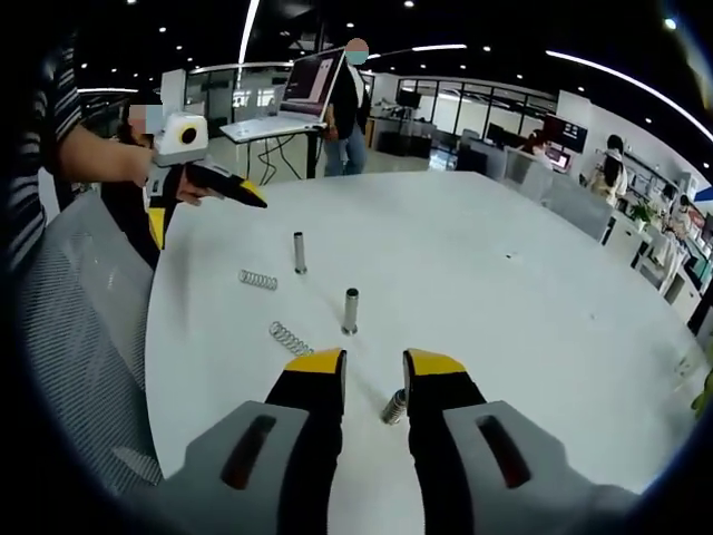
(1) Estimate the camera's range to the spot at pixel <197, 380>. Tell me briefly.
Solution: About 15.8 cm from the camera.
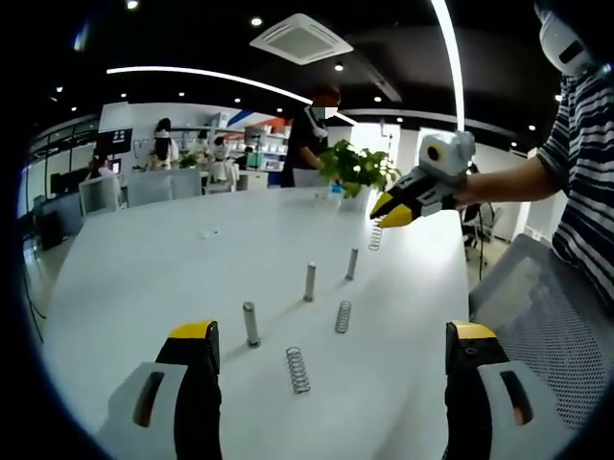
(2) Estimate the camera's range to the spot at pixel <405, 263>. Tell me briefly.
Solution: About 45.0 cm from the camera.
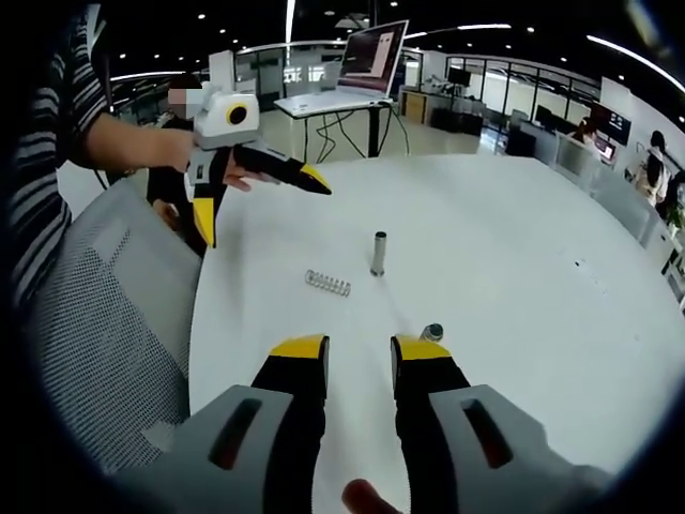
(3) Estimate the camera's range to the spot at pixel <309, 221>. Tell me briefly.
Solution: About 36.2 cm from the camera.
